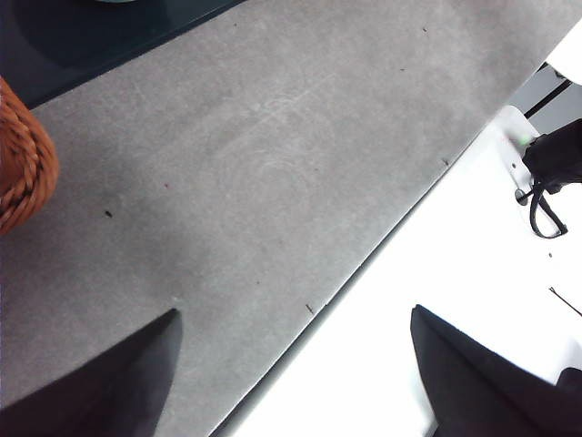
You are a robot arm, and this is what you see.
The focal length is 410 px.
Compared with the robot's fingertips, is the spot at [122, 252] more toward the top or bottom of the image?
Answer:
Top
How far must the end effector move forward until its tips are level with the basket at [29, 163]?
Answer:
0.098 m
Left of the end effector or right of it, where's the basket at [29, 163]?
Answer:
Left
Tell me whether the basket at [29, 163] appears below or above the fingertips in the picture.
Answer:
Above
